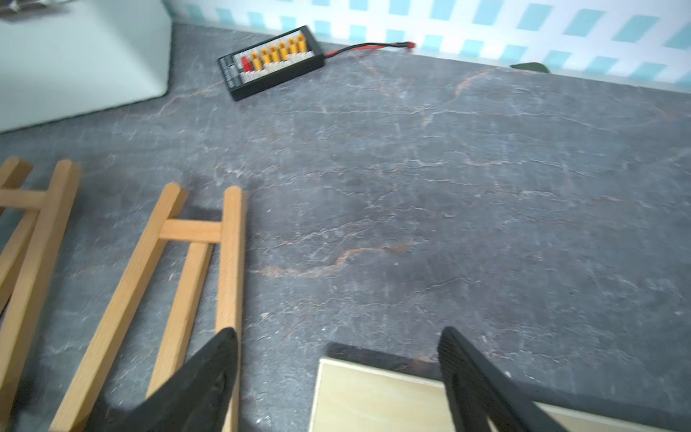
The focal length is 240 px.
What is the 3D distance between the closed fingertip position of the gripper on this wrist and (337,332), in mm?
159

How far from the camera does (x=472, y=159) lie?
12.15 inches

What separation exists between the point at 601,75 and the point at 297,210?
0.476m

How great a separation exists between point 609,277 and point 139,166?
571 millimetres

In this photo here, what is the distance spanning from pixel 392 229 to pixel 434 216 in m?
0.053

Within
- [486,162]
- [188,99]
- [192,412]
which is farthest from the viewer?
[188,99]

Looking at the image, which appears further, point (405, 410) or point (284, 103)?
point (284, 103)

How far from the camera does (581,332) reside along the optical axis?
0.231 m

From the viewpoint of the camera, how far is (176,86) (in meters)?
0.383

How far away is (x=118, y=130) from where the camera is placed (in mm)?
359

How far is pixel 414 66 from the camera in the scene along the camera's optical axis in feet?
1.222

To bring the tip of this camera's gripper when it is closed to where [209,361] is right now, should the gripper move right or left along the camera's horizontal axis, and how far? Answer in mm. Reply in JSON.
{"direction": "left", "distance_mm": 43}

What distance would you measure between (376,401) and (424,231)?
0.162m

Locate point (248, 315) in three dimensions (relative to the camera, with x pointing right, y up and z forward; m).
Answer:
(-0.095, -0.103, 0.253)

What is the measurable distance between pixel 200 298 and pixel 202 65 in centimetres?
34.7

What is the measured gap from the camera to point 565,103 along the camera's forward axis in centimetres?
33.2

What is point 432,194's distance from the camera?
0.293m

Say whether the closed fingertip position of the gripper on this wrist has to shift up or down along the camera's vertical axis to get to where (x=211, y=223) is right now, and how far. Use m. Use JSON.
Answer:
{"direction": "up", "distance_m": 0.037}

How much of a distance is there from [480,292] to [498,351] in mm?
50

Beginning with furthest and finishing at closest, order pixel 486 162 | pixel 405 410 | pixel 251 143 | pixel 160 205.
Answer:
1. pixel 251 143
2. pixel 486 162
3. pixel 160 205
4. pixel 405 410

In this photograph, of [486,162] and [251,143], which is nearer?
[486,162]

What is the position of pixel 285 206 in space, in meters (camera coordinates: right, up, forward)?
(-0.066, 0.004, 0.297)

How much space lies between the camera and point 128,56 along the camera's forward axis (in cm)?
28.9

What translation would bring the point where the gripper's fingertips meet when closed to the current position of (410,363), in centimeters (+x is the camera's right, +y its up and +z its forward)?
(6.7, -8.5, 13.3)

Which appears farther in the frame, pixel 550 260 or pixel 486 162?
pixel 486 162

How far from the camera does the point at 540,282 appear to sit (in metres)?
0.249

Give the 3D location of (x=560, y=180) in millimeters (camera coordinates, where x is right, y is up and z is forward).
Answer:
(265, 33, 288)
